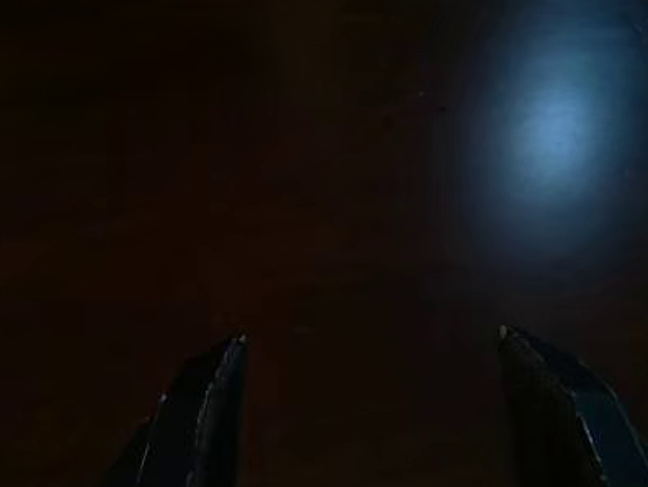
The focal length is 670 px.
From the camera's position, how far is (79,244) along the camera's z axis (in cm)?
23.5

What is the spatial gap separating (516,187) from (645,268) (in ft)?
0.173

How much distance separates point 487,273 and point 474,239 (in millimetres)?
16

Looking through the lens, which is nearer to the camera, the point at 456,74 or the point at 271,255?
the point at 271,255

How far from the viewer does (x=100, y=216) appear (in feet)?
0.805

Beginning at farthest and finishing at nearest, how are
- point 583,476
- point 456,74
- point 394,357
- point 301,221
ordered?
point 456,74
point 301,221
point 394,357
point 583,476

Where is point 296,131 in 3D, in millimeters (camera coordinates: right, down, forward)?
(-12, -45, 276)

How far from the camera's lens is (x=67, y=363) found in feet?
0.644

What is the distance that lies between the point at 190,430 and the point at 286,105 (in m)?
0.229

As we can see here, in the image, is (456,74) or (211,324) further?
(456,74)

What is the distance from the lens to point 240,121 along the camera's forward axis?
11.22 inches

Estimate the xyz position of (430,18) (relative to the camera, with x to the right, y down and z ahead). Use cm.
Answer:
(5.3, -11.2, 34.1)

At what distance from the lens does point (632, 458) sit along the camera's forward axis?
74 millimetres

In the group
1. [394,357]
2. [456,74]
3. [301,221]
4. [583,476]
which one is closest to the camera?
[583,476]

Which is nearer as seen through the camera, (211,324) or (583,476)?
(583,476)

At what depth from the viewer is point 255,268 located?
21.7 cm

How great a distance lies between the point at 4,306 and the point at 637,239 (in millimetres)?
205

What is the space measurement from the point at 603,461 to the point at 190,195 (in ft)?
0.652

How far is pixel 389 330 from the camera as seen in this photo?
192 millimetres

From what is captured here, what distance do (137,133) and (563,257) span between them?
7.09 inches

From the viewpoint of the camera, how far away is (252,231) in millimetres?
231

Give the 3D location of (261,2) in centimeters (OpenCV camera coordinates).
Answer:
(-3.5, -13.3, 37.5)

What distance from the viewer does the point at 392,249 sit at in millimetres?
218
